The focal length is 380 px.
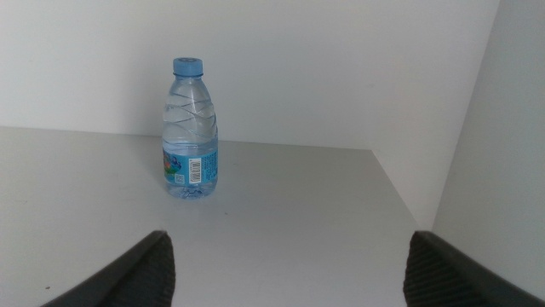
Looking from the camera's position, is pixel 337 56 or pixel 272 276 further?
pixel 337 56

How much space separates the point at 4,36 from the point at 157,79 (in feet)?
0.778

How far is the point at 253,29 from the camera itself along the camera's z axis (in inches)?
23.31

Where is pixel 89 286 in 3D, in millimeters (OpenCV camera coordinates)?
(-39, 28, 83)

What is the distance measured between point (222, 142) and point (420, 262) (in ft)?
1.880

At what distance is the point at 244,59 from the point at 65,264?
38.6 centimetres

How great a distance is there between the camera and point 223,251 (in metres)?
0.403

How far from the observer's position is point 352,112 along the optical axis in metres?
0.655

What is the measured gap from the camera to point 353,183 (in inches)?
22.47

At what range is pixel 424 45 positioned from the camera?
0.602m

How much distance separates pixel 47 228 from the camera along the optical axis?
40.8 cm

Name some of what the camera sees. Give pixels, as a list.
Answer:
- water bottle [189, 128]

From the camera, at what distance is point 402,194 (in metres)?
0.723

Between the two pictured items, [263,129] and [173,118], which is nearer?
[173,118]

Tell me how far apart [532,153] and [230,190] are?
1.292 feet

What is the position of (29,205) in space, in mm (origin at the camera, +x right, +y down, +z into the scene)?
(-276, 60, 440)

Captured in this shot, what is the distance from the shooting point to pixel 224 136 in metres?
0.674

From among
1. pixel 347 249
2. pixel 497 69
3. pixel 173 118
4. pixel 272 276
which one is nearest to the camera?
pixel 272 276
